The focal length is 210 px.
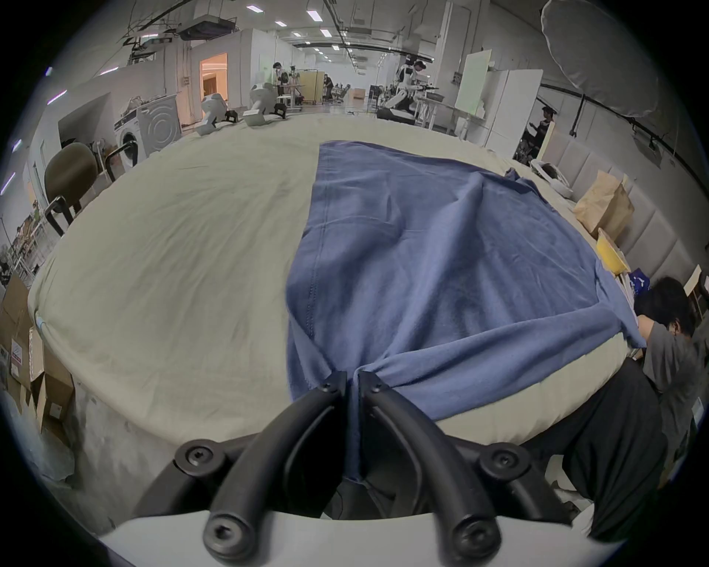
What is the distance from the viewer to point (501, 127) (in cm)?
201.9

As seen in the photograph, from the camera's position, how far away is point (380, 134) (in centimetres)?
47.8

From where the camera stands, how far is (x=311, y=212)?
19.0 centimetres

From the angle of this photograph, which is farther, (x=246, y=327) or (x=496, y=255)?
(x=496, y=255)

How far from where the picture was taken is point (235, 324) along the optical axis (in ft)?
0.378

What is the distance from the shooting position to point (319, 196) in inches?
8.22

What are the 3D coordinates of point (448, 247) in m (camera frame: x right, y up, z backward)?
(0.079, 0.031, -0.163)

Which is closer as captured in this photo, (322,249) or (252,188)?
(322,249)

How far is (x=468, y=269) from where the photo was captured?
0.159m

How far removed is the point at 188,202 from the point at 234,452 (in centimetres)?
28.4

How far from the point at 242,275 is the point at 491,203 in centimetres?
34.7

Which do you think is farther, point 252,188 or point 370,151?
point 370,151

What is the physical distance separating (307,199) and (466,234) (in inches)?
6.62

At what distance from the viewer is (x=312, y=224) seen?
17.5 cm

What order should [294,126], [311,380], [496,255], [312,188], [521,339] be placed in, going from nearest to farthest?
1. [311,380]
2. [521,339]
3. [496,255]
4. [312,188]
5. [294,126]

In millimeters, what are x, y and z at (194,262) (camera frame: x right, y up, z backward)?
(-133, 18, -142)

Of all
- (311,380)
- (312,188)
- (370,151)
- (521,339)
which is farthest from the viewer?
(370,151)

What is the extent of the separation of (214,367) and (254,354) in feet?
0.084

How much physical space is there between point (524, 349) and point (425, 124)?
184.97 inches

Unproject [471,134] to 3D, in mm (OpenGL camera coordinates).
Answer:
(2233, 2875, -2920)

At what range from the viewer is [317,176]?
9.60 inches

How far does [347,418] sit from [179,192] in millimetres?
351

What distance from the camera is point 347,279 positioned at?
138 mm
